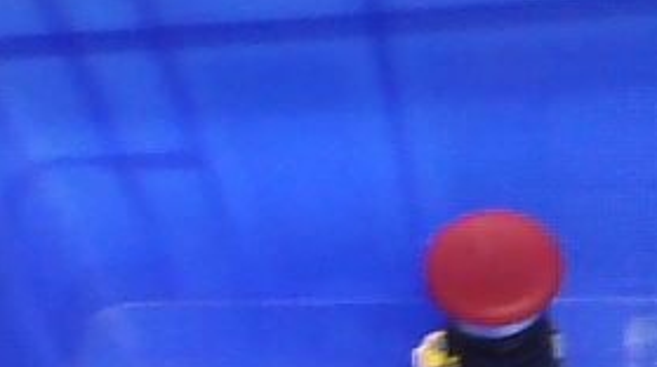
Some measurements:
[request] please estimate depth for the red button at pixel (495, 262)
Give it in metres. A rough figure will do.
[reply] Around 0.31 m.
[request] Measured side to side, is the red button at pixel (495, 262) larger than 0.015 m? Answer yes or no.
[reply] Yes.
